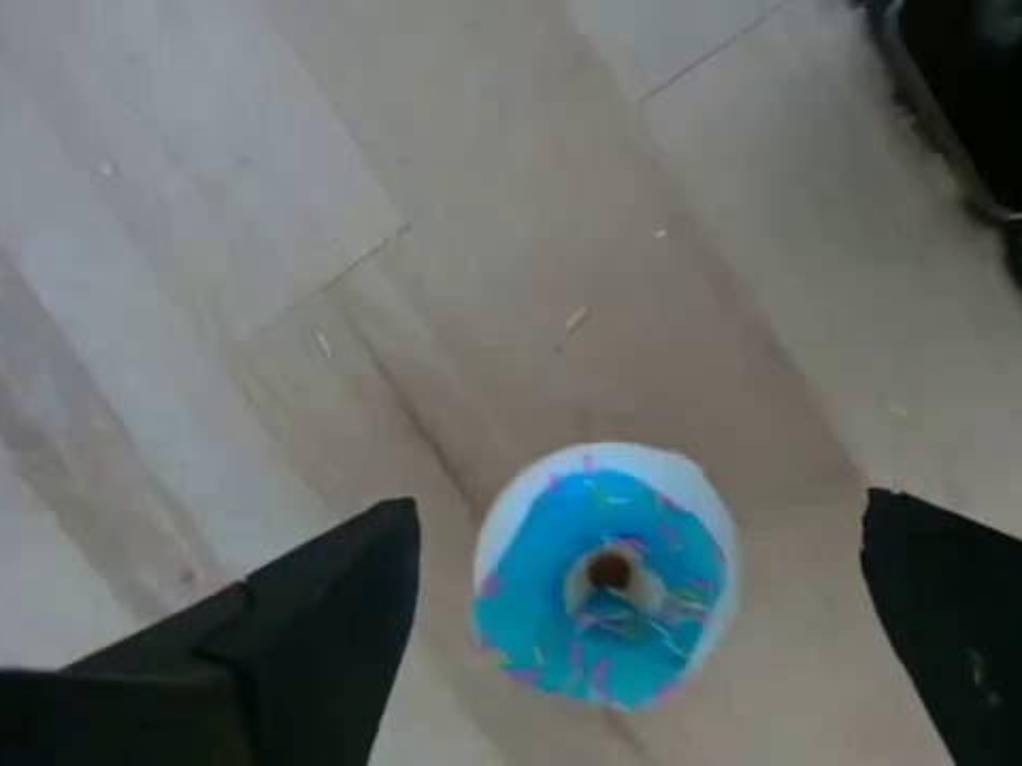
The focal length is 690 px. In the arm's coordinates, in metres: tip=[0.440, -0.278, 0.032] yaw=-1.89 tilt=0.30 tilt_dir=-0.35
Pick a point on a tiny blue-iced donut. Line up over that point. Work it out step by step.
Tiny blue-iced donut: at (605, 575)
Where the gripper would land: (627, 491)
Offset right in the picture ≈ -0.004 m
Offset up in the picture ≈ -0.016 m
Picture right, in the arm's axes = (cos(yaw), sin(yaw)) = (cos(-1.89), sin(-1.89)) = (-0.314, -0.949)
Picture up, in the arm's axes = (-sin(yaw), cos(yaw)) = (0.949, -0.314)
Move = offset right * picture right + offset up * picture up = -0.004 * (-0.314, -0.949) + (-0.016) * (0.949, -0.314) = (-0.014, 0.009) m
New position = tip + move = (0.440, -0.278) + (-0.014, 0.009) = (0.426, -0.269) m
Distance to move = sqrt((-0.014)^2 + 0.009^2) = 0.017 m
Already lined up (within 0.02 m)? 0.017 < 0.02, so yes
